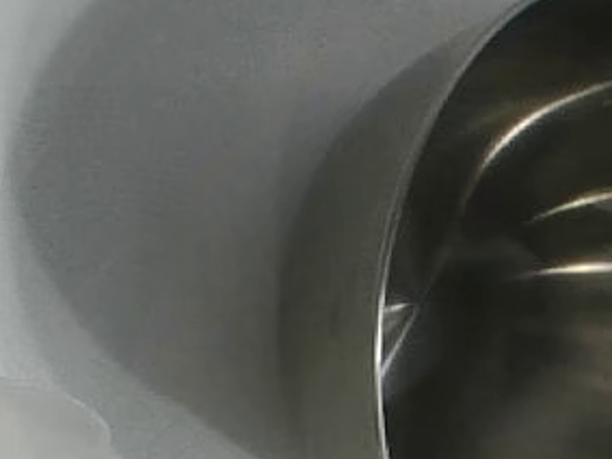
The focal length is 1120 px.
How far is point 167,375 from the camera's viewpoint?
13.91 inches

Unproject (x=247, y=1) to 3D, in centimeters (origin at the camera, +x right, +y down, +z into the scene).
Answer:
(-1.9, -7.5, 37.3)

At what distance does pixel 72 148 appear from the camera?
0.33 m

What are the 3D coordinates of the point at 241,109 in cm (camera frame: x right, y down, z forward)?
(-2.1, -3.9, 36.5)

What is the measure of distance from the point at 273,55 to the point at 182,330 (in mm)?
95

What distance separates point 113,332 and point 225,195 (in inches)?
2.27

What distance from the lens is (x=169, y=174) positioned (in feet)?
1.16

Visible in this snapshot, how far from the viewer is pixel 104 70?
1.137ft

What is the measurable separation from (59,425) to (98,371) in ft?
0.23

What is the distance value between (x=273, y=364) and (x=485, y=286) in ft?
0.28

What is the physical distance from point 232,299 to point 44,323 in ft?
0.22

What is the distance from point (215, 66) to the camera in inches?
14.36

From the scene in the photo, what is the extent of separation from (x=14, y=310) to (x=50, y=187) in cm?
3.7

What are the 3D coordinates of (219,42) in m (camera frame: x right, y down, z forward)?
(-0.028, -0.060, 0.368)

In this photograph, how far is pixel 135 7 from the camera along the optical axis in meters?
0.36

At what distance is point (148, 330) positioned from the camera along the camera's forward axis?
346 mm

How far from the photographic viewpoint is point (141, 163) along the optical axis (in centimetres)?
35.2

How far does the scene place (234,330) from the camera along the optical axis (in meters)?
0.37
